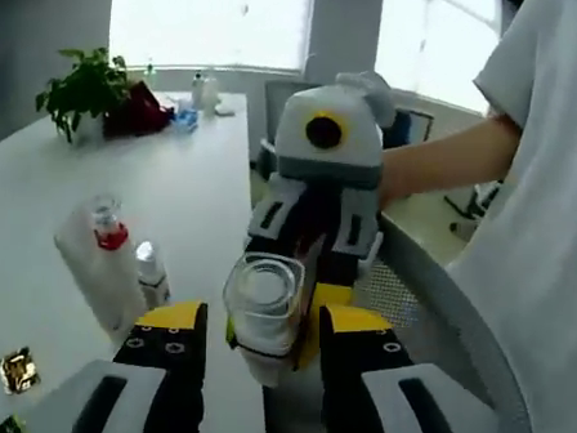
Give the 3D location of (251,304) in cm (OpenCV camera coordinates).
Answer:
(-1.3, 3.3, 9.7)

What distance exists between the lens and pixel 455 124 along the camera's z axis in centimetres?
262.7

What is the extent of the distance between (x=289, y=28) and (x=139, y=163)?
6.442 feet

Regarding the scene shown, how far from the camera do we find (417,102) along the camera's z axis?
2.43 m

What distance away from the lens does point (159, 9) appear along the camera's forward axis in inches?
63.02

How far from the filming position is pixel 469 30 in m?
2.03

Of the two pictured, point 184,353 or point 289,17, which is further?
point 289,17

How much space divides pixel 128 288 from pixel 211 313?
11.8 centimetres

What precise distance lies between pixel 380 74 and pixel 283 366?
2703mm

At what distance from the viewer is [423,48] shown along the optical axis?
2.13 meters

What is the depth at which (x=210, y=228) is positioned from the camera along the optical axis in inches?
19.75

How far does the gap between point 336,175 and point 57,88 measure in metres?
0.98

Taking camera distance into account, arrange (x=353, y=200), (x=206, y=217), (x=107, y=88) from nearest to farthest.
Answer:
1. (x=353, y=200)
2. (x=206, y=217)
3. (x=107, y=88)

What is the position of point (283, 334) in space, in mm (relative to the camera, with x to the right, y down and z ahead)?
(-1, 50, 107)

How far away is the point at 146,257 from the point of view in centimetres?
25.4

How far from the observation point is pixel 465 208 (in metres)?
2.31

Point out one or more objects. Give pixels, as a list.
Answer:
- table [0, 248]

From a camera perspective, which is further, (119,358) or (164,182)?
(164,182)
